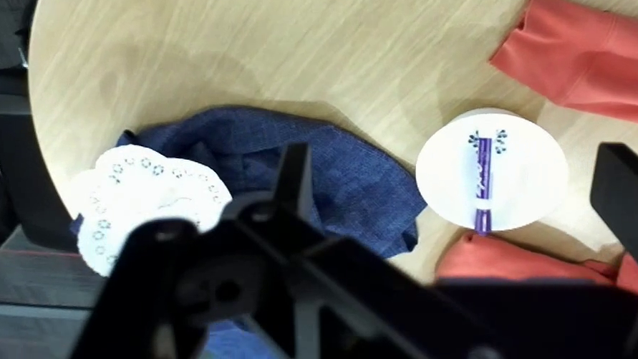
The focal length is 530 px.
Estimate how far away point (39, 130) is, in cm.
66.3
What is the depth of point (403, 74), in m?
0.553
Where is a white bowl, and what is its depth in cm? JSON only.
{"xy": [527, 160], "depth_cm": 56.0}
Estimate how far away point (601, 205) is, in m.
0.156
